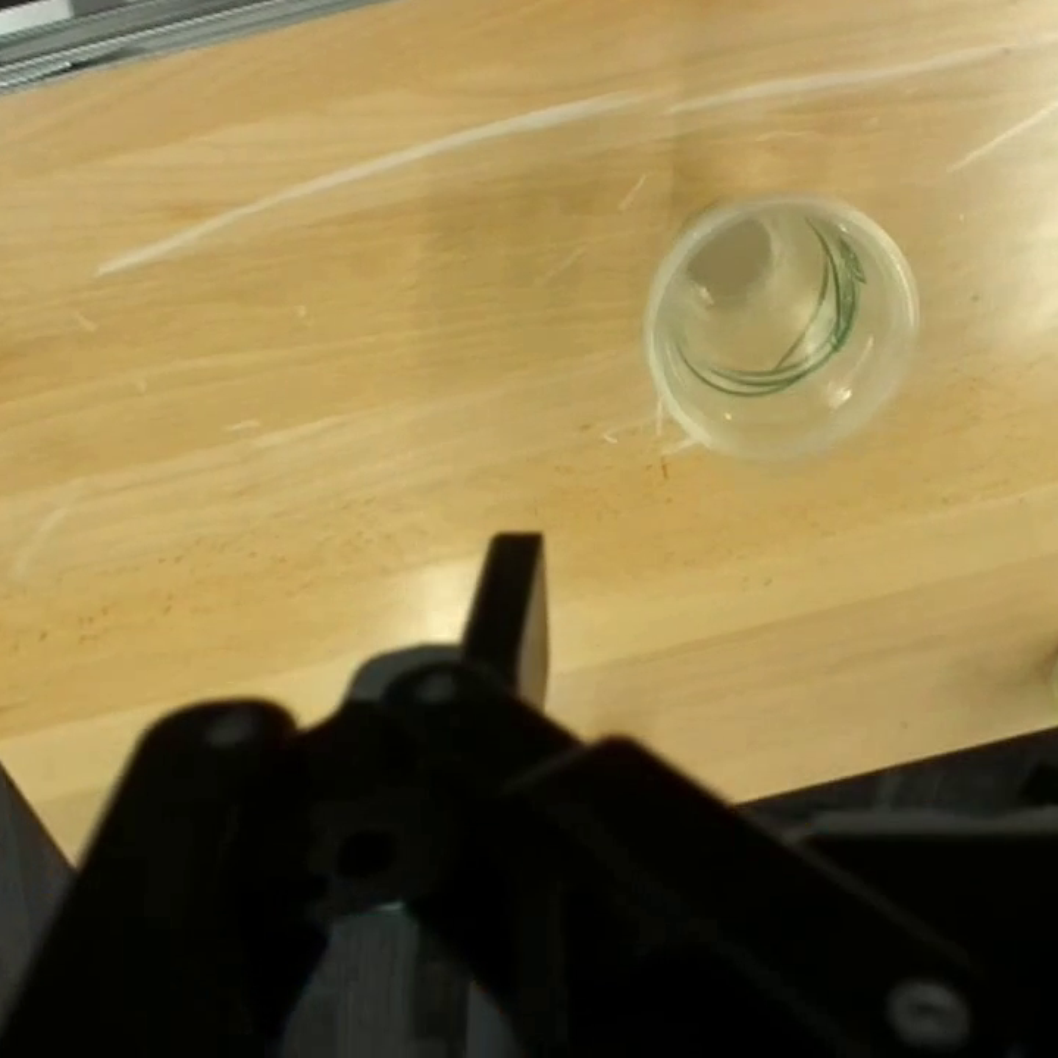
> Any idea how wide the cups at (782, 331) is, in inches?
approx. 4.7 in
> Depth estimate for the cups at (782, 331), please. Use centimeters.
approx. 50.0 cm
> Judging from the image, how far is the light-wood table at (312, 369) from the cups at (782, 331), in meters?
approx. 0.215 m
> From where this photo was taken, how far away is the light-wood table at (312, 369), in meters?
approx. 0.489 m
